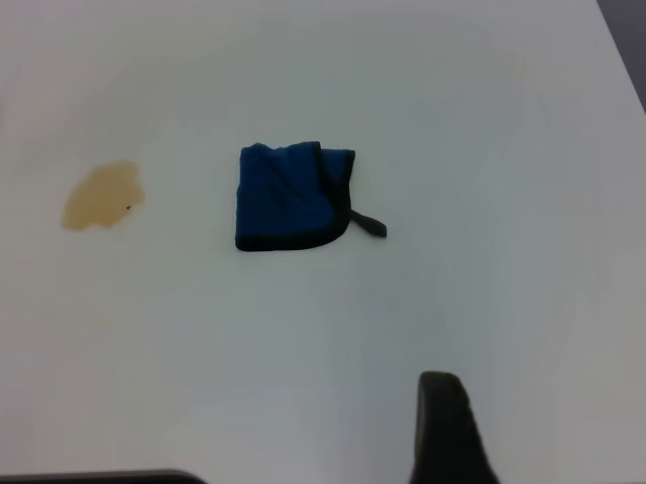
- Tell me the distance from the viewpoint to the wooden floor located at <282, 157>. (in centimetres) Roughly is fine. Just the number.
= no wooden floor in this image
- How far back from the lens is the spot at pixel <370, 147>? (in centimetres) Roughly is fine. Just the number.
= 62
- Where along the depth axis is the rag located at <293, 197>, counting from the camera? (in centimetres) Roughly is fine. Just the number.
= 58
